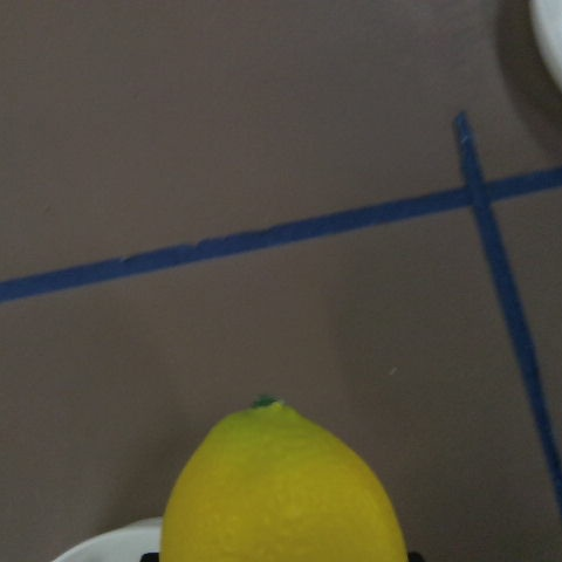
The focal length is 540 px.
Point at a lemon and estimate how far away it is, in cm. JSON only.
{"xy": [272, 488], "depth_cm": 14.4}
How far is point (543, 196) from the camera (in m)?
0.254
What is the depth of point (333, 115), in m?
0.258
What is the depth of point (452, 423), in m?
0.245
